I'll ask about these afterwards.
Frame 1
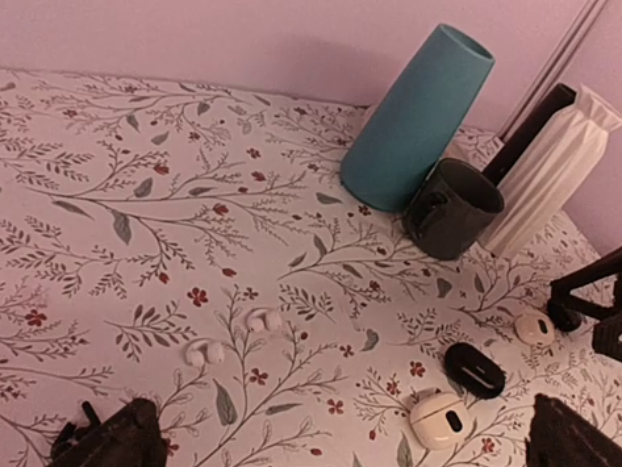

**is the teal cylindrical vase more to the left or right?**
right

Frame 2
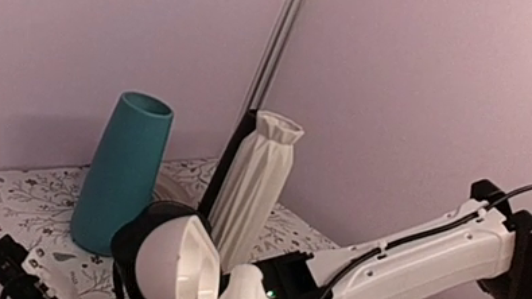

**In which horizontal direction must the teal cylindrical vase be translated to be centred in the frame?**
right

